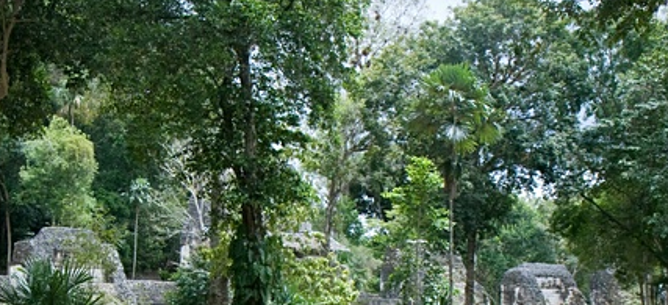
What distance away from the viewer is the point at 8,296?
48.0 feet

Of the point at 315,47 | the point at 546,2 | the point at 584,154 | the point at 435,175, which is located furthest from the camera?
the point at 584,154

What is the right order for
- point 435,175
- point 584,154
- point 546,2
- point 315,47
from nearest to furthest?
point 546,2, point 315,47, point 435,175, point 584,154

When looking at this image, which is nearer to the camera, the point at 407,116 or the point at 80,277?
the point at 80,277

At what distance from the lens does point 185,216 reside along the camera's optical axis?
33.6 m

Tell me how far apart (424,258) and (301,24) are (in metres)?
8.37

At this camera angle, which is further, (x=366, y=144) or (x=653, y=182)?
(x=366, y=144)

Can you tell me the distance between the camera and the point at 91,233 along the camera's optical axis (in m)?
18.7

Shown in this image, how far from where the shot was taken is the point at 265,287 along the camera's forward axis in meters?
13.9

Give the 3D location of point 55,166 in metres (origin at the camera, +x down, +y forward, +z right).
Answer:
(0.45, 33.75, -8.94)

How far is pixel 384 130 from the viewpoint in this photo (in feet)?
85.7

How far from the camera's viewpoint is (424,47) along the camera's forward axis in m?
26.9

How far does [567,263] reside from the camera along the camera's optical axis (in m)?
49.1

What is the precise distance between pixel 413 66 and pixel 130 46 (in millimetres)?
13783

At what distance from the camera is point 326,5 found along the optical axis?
13.9 metres

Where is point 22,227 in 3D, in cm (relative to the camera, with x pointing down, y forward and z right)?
(259, 3616, -1075)

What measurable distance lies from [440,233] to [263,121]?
35.1 ft

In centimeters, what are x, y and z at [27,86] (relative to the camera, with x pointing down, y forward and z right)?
(-107, 1706, -497)

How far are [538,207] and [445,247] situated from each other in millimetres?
29492

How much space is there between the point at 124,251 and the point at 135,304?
9.79 meters

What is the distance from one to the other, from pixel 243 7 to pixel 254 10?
0.47ft

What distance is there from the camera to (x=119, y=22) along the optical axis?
13528mm
